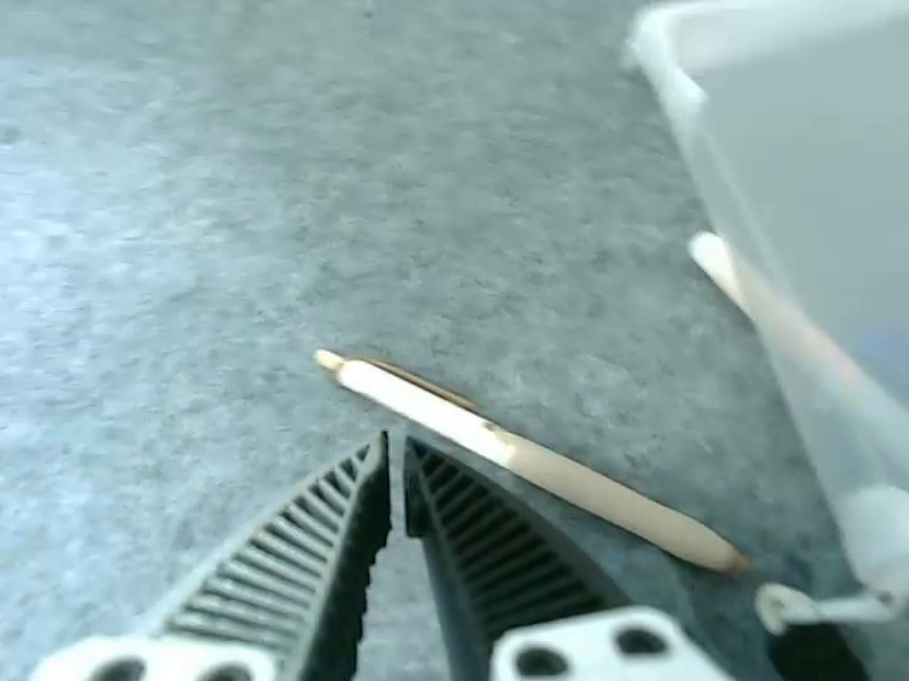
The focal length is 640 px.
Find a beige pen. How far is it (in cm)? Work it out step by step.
Pixel: (526, 460)
Edges: (319, 349), (744, 568)
Span in the image = √((744 - 319)² + (568 - 349)²) = 478 px
Physical span ≈ 13.6 cm
Depth = focal length · physical span / span in the image = 640 · 13.6 / 478 = 18.2 cm
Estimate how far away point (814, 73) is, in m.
0.222
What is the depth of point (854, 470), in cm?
16.6
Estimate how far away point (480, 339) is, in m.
0.201
